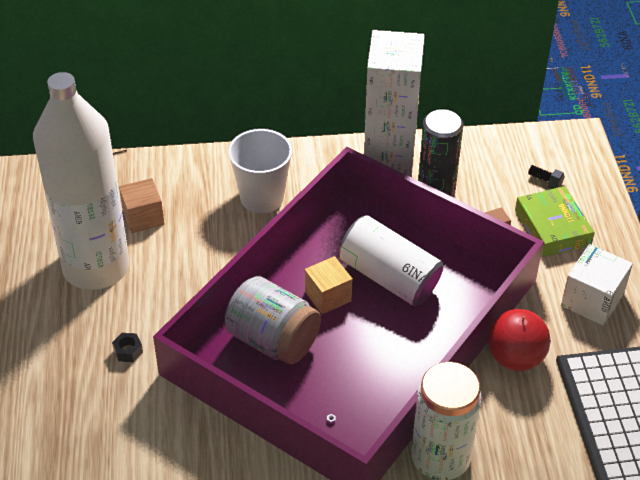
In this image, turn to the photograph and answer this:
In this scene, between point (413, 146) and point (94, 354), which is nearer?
point (94, 354)

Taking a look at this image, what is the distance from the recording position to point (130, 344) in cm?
154.3

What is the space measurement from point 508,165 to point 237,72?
546 mm

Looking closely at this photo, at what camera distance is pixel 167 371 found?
1.49m

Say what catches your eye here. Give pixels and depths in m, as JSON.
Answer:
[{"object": "nut", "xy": [126, 341], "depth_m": 1.538}, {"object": "jar", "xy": [445, 421], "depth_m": 1.325}]

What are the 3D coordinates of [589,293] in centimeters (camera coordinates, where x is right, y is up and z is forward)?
(33.4, -6.6, 154.6)

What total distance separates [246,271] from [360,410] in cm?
23.6

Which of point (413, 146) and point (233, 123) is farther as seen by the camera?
point (233, 123)

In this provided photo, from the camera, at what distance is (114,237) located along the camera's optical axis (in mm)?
1560

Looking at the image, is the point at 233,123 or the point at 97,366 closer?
the point at 97,366

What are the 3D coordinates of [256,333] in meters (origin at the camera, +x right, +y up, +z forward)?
(-0.075, -0.111, 1.484)

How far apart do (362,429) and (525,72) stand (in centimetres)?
91.4

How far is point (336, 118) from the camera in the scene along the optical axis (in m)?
2.19

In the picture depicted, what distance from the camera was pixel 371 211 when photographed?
169.9 cm

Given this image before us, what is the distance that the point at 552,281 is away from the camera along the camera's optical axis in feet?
5.31

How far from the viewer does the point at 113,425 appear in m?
1.46

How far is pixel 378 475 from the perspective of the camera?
1.40 meters

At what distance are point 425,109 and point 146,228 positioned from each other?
0.70m
